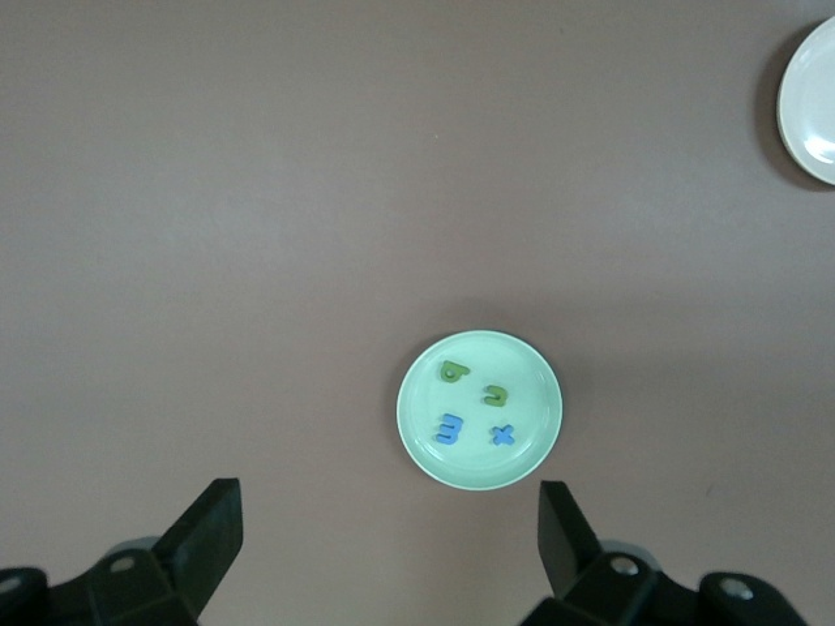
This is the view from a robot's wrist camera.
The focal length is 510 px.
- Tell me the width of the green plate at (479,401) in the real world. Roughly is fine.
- 199 millimetres
